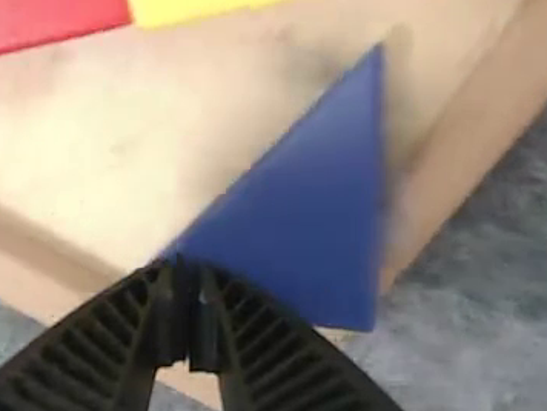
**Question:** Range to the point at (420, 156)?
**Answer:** 5.2 in

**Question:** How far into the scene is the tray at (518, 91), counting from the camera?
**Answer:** 4.8 in

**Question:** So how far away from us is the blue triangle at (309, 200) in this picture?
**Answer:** 4.8 in

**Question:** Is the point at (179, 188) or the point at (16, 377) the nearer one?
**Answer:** the point at (16, 377)

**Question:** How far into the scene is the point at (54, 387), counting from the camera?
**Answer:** 3.7 in

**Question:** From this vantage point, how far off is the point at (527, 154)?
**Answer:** 5.3 in

